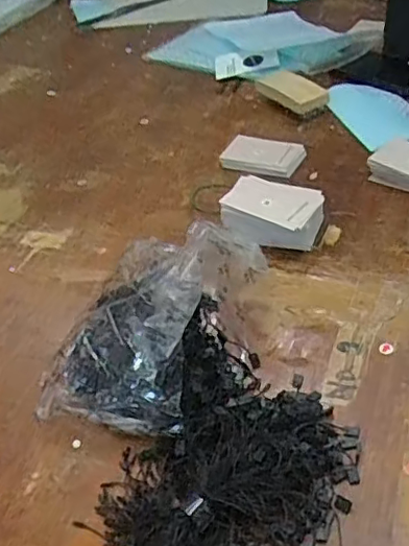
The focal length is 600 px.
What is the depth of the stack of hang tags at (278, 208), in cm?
54.8
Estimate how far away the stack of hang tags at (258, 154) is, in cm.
66.4
